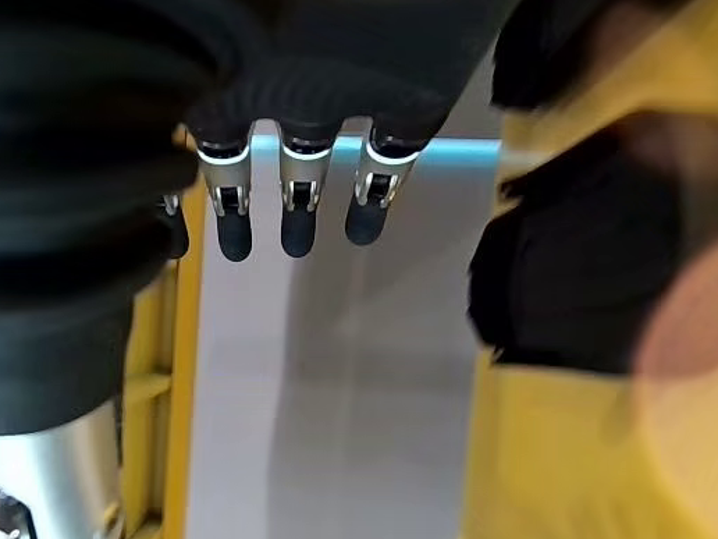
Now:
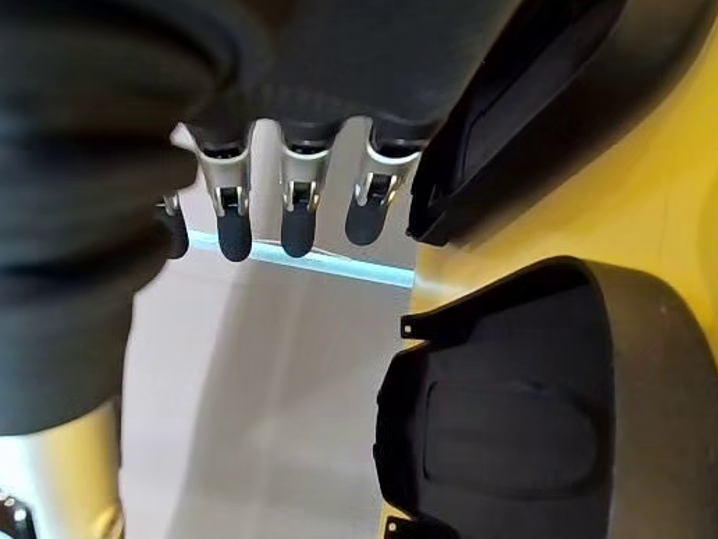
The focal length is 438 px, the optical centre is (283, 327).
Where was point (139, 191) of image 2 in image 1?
on the gripper
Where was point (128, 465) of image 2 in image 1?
[236, 361]
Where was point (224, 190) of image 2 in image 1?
on the gripper
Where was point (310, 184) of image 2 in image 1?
on the gripper
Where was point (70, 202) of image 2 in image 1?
on the gripper
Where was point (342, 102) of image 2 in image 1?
on the gripper
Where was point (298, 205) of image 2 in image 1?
on the gripper
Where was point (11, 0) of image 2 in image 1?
on the gripper
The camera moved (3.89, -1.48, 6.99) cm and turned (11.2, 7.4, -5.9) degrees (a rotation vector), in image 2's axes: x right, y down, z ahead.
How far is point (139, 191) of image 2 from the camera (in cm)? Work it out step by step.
Same point in image 1: it moves with the camera, so can't triangulate
Depth ≈ 5.4 cm
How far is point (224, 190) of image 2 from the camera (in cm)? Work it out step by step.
Same point in image 1: it moves with the camera, so can't triangulate
Depth ≈ 15.9 cm
